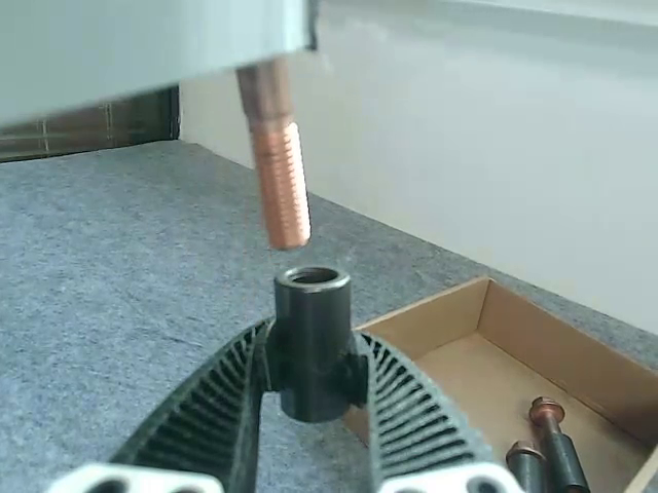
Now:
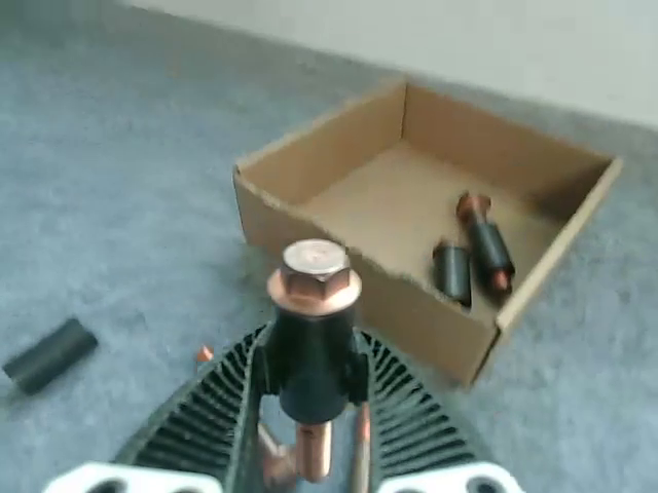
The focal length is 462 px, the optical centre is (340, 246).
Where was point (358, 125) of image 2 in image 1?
[440, 312]
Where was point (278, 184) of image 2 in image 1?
hidden
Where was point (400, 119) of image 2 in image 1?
[478, 311]
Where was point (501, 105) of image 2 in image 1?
[573, 313]
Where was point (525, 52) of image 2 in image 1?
[600, 271]
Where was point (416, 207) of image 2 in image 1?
[488, 401]
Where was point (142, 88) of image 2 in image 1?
[252, 242]
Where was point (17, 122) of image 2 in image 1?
[146, 253]
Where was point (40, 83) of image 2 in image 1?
[170, 223]
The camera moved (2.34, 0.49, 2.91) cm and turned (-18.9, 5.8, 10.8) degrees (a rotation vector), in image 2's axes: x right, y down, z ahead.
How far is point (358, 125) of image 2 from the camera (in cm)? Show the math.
In image 1: (440, 312)
Lens distortion: small
Without the rotation = (440, 312) rotated by (18.9, -5.8, -10.8) degrees = (389, 143)
Parallax in x = 389 − 358 = 31 px
Pixels from centre = 389 − 340 = 49 px
Depth = (focal length × move right − pixels from centre × move ahead) ÷ parallax = (462 × 2.34 − 49 × 2.91) ÷ 31 = (1081.08 − 142.59) ÷ 31 = 938.49 ÷ 31 = 30.3 cm
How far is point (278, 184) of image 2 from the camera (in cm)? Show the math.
In image 1: hidden, so can't triangulate
Depth by eye ≈ 26.7 cm
